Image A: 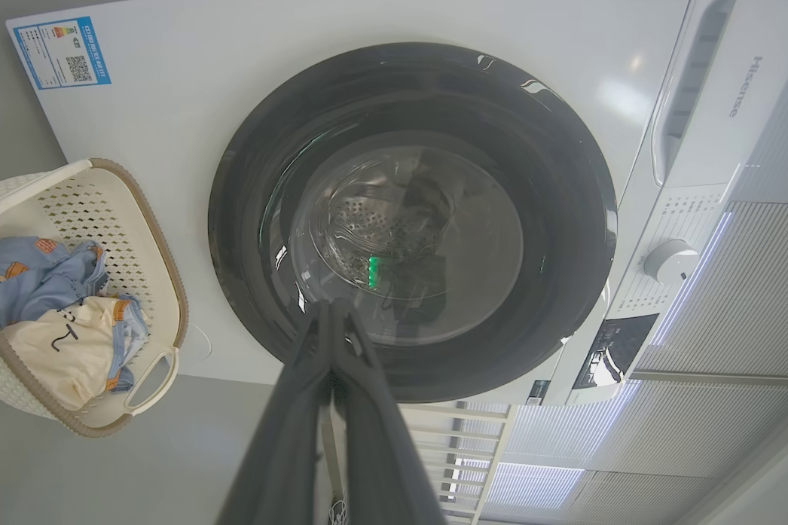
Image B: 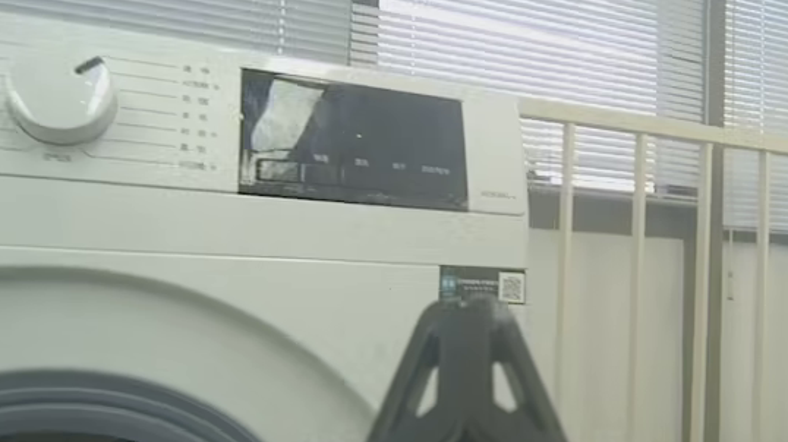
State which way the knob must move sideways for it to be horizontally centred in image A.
left

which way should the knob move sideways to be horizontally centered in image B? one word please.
right

